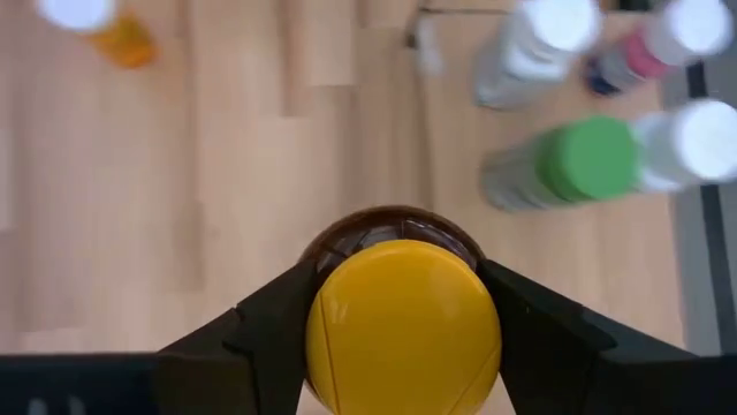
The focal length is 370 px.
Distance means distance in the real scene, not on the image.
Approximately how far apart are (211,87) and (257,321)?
0.29 meters

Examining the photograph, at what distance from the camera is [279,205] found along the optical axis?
305 mm

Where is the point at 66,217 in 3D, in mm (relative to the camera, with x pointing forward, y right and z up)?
(287, -233, -6)

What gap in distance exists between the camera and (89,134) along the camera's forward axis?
0.29m

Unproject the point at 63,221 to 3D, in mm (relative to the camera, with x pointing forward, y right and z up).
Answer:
(286, -234, -10)

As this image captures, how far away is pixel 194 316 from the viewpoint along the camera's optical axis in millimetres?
292

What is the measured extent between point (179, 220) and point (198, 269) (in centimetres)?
4.2

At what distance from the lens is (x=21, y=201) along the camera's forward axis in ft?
0.93

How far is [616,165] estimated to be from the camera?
0.615ft

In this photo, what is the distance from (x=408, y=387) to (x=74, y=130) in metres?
0.34

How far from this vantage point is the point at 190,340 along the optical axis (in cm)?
6.2

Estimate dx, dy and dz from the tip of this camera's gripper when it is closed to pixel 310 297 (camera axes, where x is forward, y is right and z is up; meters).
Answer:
(-0.018, -0.024, -0.003)

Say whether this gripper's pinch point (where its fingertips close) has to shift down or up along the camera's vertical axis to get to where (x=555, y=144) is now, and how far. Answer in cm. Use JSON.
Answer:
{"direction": "up", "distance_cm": 5.2}

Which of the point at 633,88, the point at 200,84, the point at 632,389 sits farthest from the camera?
the point at 200,84

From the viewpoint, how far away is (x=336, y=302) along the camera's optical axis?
81 mm

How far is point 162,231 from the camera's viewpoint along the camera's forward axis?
29.4cm

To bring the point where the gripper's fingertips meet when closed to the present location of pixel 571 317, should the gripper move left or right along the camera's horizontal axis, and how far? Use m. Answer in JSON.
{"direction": "right", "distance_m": 0.028}

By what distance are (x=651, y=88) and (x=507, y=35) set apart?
161 mm

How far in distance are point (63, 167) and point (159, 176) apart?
0.07 metres

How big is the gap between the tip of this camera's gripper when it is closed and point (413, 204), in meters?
0.21

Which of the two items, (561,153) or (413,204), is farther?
(413,204)

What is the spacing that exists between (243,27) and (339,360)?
1.025 ft

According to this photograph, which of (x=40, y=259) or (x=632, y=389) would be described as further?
(x=40, y=259)

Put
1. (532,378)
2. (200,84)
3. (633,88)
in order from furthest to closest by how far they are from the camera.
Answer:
(200,84) > (633,88) > (532,378)

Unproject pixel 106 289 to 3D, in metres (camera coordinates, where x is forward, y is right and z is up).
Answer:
(0.286, -0.201, -0.063)

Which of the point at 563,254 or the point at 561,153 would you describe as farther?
the point at 563,254

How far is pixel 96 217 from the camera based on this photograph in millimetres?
289
